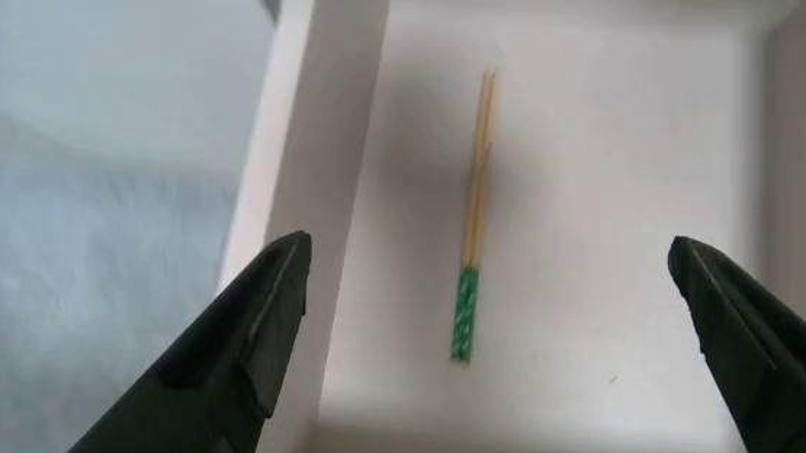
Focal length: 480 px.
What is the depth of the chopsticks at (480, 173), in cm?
39.0
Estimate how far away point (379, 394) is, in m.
0.360
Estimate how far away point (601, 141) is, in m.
0.378
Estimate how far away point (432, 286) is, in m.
0.372
